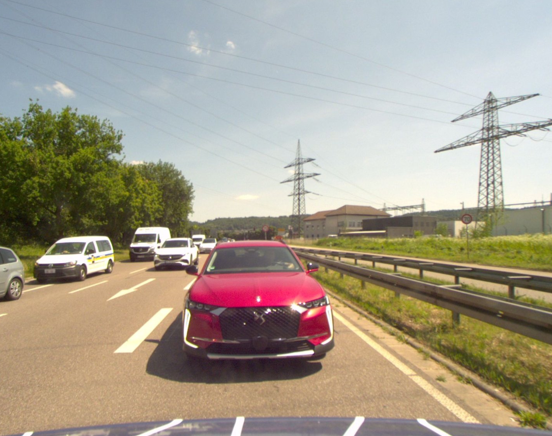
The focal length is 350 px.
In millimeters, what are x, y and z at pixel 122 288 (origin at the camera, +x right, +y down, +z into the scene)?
(-5432, 2449, 11699)

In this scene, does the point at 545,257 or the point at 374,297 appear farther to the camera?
the point at 545,257

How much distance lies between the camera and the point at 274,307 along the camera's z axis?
3.86 metres

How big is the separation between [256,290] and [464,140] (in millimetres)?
66683

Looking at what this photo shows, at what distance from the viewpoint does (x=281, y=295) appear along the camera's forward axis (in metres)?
4.30

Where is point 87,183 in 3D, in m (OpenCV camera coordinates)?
(-12.05, -2.19, 21.43)

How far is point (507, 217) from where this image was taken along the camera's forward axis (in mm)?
40433

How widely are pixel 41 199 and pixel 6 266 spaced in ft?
41.5

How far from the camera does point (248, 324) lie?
3583mm

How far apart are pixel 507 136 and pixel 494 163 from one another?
15.2 feet

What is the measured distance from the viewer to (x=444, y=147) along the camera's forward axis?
65657 mm

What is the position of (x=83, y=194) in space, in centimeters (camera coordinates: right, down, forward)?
(-1346, -164, 2340)

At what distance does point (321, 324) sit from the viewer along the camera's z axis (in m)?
3.89

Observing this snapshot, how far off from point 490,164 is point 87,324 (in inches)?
2588

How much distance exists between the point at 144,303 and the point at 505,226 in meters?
42.3

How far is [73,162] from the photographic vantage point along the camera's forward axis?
2109 centimetres

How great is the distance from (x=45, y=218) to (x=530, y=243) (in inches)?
1696

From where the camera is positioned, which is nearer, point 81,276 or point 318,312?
point 318,312

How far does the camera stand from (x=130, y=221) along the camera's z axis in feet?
110

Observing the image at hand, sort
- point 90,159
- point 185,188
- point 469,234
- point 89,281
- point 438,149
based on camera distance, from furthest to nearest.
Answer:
point 438,149, point 185,188, point 469,234, point 90,159, point 89,281

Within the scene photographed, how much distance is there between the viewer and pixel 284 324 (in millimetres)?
3707

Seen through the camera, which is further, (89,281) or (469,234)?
(469,234)

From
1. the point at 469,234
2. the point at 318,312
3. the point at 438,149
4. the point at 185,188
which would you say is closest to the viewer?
the point at 318,312
